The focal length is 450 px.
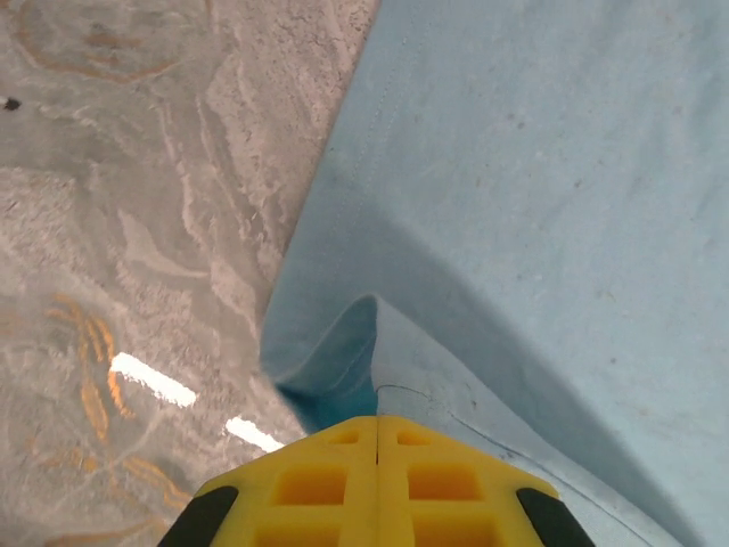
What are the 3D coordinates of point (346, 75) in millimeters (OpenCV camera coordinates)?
(-9, -75, 168)

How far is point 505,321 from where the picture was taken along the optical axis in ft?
0.622

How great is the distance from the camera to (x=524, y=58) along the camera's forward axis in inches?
7.04

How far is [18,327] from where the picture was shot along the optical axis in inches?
6.18

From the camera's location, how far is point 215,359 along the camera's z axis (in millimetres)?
170

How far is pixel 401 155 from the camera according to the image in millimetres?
174

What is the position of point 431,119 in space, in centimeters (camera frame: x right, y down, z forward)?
(2.4, -6.1, 17.5)

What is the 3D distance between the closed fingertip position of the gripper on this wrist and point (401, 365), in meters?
0.085

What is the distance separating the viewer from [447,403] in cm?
18.2

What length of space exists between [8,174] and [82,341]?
0.204ft

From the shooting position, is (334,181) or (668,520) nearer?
(334,181)

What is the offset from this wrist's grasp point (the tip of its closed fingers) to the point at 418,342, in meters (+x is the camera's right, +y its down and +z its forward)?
(0.018, -0.007, 0.089)

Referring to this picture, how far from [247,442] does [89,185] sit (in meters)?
0.112

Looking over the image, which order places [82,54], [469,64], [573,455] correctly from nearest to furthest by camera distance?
[82,54] < [469,64] < [573,455]

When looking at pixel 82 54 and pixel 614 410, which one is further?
pixel 614 410

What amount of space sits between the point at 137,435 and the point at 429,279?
128 millimetres

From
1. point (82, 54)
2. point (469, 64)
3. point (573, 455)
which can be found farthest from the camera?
point (573, 455)

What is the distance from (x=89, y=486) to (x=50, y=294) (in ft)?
0.242

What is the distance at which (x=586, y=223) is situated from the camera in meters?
0.191

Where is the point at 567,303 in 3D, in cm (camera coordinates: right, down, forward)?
(8.6, 1.3, 19.4)

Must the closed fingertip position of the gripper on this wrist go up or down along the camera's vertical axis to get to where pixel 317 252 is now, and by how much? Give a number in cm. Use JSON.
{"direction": "up", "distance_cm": 4.3}

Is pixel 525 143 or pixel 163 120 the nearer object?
pixel 163 120

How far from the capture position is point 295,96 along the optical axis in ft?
0.542

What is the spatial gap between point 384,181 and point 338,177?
0.059 ft

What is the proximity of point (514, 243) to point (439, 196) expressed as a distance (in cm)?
3.8

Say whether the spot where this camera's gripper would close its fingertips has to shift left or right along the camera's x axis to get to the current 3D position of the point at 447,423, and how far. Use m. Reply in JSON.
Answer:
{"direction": "right", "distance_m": 0.030}

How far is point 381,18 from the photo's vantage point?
167mm
